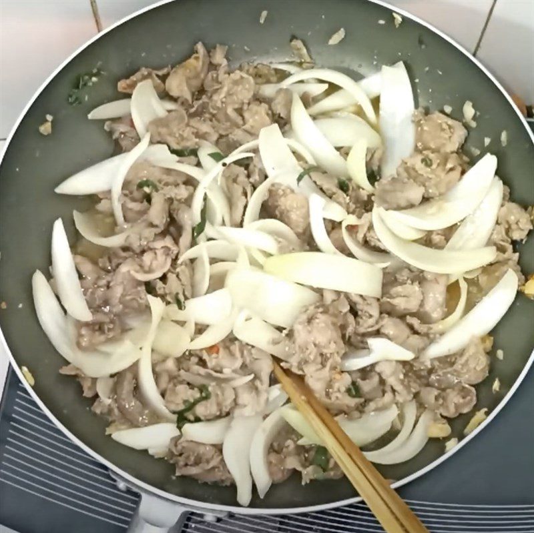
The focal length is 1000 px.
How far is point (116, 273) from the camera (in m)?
0.524
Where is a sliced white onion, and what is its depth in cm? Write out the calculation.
Position in the image: (430, 254)
Endpoints: (376, 234), (490, 262)
Size in pixels = √((490 - 376)² + (262 - 234)²) = 117 px
Real size ≈ 6.2 cm
Depth = focal length × real size / size in pixels = 1000 × 6.2 / 117 = 53.0 cm
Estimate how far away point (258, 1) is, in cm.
55.8
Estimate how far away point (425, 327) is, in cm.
53.4
